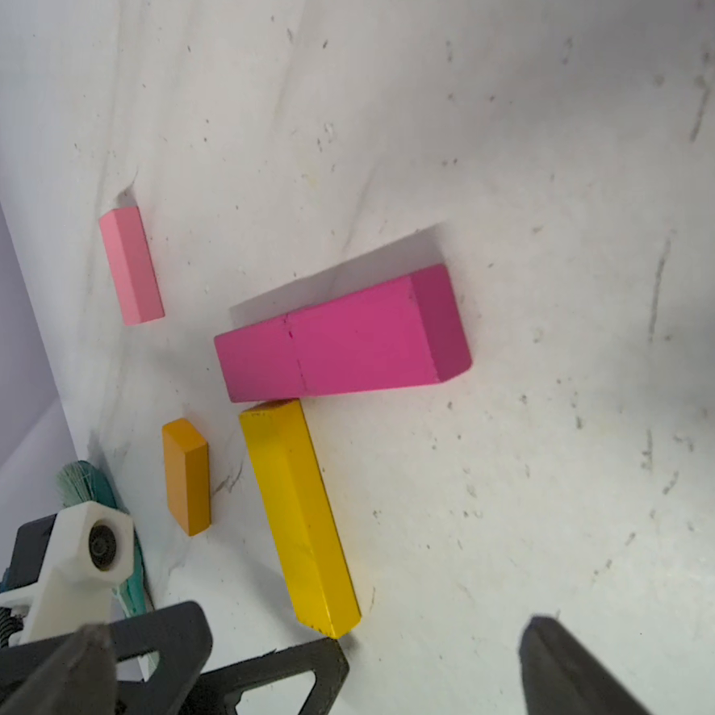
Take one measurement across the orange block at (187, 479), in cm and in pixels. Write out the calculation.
Real span ~ 6.9 cm
Opposite edges: (183, 418), (192, 536)
Apparent span = sqrt((192 - 183)**2 + (536 - 418)**2) = 118 px
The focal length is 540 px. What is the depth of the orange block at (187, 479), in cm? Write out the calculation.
Distance = focal length * real span / apparent span = 540 * 6.9 / 118 = 31.6 cm
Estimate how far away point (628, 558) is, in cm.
13.2
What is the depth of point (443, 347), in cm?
14.9
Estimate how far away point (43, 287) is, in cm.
55.2
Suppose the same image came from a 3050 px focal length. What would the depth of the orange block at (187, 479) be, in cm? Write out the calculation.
Distance = focal length * real span / apparent span = 3050 * 6.9 / 118 = 178.3 cm
